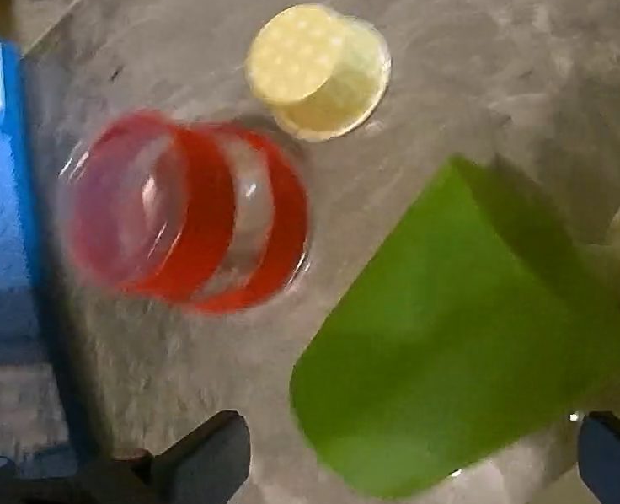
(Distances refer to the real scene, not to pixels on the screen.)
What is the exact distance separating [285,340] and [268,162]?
0.07 m

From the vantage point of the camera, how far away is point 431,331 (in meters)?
0.14

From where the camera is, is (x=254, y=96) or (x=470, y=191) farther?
(x=254, y=96)

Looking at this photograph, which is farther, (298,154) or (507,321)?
(298,154)

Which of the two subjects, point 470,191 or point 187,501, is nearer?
point 187,501

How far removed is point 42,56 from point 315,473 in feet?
0.87

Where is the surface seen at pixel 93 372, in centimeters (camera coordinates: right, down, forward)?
(-10.3, 5.5, 28.1)

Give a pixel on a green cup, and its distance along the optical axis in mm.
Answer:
(453, 329), 137 mm

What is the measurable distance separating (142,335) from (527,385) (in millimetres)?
181

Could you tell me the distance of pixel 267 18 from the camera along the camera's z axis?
251 millimetres

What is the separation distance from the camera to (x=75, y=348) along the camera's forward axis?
288mm

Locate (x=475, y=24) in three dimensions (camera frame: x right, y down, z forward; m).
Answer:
(0.057, -0.082, 0.209)

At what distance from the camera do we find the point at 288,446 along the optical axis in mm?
230

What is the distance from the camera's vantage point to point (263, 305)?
239 millimetres

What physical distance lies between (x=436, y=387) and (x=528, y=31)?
5.15 inches

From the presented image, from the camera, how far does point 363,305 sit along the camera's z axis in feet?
0.52

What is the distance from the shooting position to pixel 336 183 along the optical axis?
22.8 cm

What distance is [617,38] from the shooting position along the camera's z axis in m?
0.18

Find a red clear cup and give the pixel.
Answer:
(183, 211)
